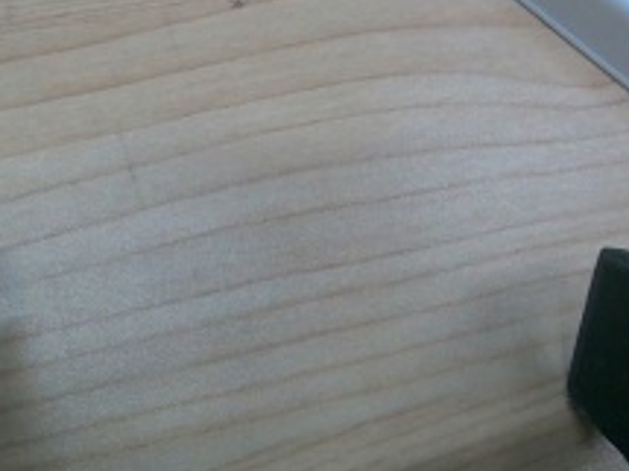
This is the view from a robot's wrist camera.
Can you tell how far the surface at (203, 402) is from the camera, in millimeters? Approximately 93 millimeters.
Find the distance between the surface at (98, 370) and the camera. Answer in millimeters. 93 millimeters from the camera.
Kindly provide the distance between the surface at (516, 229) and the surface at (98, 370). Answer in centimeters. Around 7.4 centimeters, point to point.
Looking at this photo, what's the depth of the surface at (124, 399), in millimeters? 91 millimeters, roughly.
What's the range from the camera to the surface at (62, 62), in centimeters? It's about 11.7 centimeters away.
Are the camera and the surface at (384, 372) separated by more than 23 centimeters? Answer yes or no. No.
